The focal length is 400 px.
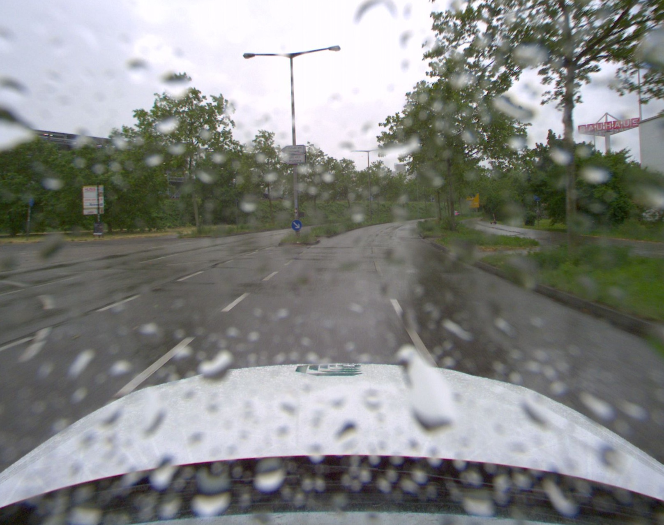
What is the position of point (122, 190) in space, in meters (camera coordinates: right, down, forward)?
(-20.16, -6.89, 37.29)

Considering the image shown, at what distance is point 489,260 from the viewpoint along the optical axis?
11.6 metres

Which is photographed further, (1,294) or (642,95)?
(642,95)

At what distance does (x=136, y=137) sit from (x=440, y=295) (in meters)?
26.6

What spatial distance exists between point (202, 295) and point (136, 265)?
6175mm

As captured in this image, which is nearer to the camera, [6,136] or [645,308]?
[645,308]

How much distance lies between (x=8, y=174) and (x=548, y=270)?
42877 mm

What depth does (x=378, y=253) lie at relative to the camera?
15.3 m

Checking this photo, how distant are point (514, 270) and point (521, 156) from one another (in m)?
15.7

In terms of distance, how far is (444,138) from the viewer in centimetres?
2179

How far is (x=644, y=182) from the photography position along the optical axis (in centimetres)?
2094

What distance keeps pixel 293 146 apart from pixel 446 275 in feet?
43.5

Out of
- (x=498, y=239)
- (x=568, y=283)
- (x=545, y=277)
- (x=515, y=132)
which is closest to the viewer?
(x=568, y=283)

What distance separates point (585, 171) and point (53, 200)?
3932 centimetres

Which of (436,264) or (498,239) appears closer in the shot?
(436,264)

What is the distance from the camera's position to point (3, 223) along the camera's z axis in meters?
38.8

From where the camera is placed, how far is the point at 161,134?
90.8 ft

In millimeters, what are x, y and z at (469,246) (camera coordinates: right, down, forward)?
(5652, -707, 16530)

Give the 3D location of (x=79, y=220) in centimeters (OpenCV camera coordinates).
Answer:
(-2351, -392, 3641)

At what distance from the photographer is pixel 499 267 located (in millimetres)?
10473

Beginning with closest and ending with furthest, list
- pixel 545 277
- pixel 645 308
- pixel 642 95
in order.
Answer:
pixel 645 308 → pixel 545 277 → pixel 642 95

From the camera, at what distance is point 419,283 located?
8905 mm

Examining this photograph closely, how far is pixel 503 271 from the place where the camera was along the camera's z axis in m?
10.2
